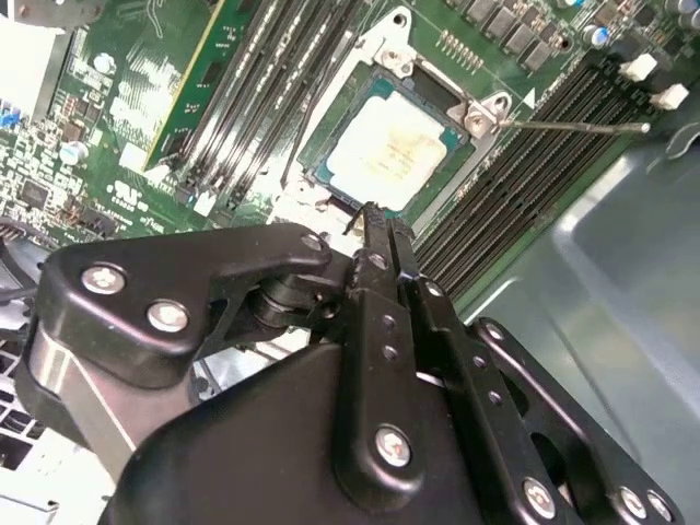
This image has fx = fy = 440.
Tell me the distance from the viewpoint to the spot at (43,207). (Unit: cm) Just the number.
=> 21.4
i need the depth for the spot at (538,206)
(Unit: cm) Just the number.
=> 21.0
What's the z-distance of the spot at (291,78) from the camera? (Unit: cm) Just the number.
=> 18.2
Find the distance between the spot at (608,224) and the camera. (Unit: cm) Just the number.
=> 19.3
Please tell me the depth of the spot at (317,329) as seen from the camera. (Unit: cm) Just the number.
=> 11.3
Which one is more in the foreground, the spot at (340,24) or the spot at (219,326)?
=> spot at (219,326)
